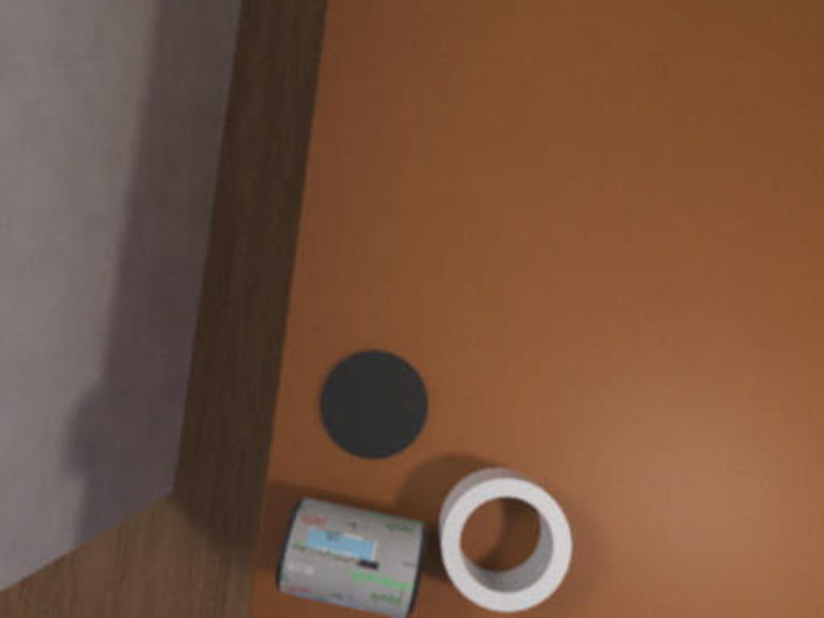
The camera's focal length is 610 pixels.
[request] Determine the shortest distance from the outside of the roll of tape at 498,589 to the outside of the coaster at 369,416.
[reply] 5.4 centimetres
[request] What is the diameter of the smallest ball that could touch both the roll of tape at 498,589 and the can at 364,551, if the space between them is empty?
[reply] 1.2 centimetres
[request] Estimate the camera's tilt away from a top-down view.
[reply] 4°
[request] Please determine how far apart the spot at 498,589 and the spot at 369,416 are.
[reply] 17.7 centimetres
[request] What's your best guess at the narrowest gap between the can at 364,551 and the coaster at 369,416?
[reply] 4.3 centimetres
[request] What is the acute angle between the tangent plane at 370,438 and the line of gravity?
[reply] 90°
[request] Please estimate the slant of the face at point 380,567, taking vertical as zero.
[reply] 77°
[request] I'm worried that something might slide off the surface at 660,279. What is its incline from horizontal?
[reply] 0°
